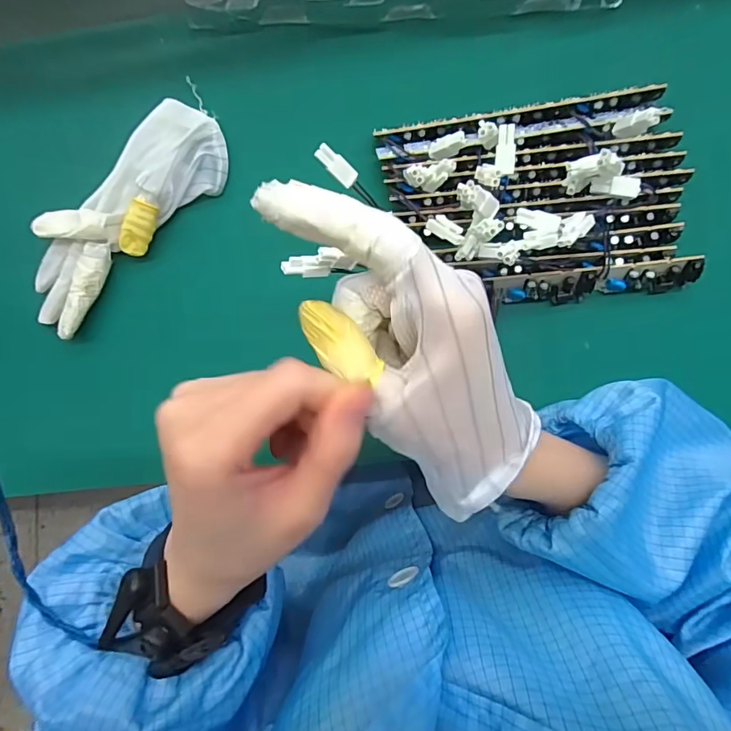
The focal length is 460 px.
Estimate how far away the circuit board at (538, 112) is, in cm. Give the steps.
Edges: (377, 142), (662, 96)
Physical span ≈ 19.7 cm
Apparent span = √((662 − 377)² + (142 − 96)²) = 289 px
Depth = focal length × physical span / apparent span = 460 × 19.7 / 289 = 31.4 cm
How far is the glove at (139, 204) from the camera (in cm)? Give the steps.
Edges: (37, 318), (224, 136)
Physical span ≈ 19.3 cm
Apparent span = √((224 − 37)² + (318 − 136)²) = 261 px
Depth = focal length × physical span / apparent span = 460 × 19.3 / 261 = 34.0 cm
